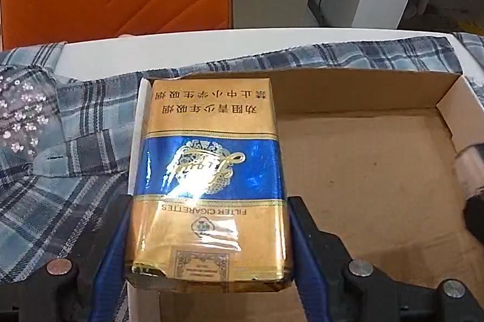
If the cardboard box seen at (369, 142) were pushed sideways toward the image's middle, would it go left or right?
left

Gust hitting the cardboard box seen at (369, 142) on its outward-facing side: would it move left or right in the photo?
left

